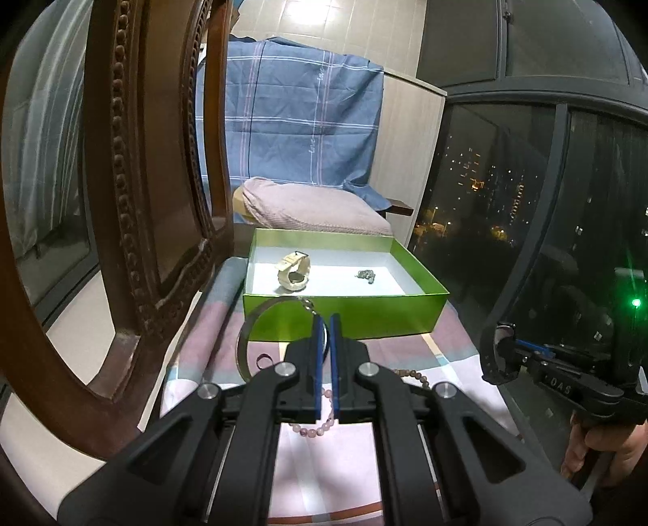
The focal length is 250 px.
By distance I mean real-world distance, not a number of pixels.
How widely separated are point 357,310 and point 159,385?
9.04 inches

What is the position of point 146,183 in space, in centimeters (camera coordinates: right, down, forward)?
(-14.5, -6.1, 16.0)

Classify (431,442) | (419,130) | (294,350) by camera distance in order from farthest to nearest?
(419,130)
(294,350)
(431,442)

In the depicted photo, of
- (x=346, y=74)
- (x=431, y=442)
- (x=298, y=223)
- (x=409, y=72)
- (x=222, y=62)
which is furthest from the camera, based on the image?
(x=409, y=72)

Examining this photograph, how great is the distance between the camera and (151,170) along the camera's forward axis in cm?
16.6

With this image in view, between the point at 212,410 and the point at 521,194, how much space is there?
1.01 meters

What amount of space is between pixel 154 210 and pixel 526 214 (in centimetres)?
98.6

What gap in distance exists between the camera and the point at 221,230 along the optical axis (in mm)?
358

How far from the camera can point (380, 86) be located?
96.1cm

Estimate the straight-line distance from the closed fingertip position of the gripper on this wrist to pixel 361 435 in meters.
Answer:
0.16

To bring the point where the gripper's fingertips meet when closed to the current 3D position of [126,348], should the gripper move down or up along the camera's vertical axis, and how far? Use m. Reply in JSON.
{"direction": "down", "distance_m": 0.032}

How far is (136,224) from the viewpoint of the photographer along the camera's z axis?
148 millimetres

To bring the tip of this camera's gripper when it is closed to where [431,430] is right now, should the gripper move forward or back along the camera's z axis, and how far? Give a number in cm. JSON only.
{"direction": "back", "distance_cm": 7.2}

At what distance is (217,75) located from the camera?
280mm

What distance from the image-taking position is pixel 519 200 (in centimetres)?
68.2

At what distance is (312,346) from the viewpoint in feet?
0.31

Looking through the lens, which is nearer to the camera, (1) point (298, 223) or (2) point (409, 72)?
(1) point (298, 223)

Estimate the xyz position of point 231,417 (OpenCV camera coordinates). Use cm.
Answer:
(-2.9, 5.1, 6.4)

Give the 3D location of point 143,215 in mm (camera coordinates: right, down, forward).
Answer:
(-143, -34, 158)

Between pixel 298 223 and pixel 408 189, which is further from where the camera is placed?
pixel 408 189

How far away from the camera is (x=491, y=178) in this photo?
826 mm

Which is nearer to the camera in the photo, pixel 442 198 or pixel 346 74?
pixel 346 74

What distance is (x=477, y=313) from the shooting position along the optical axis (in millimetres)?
861

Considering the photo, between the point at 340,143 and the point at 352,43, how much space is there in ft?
2.89

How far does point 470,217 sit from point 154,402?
3.860ft

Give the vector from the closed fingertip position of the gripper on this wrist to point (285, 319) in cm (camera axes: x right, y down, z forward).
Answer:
(-4.4, 3.7, 15.0)

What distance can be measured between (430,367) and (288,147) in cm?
101.9
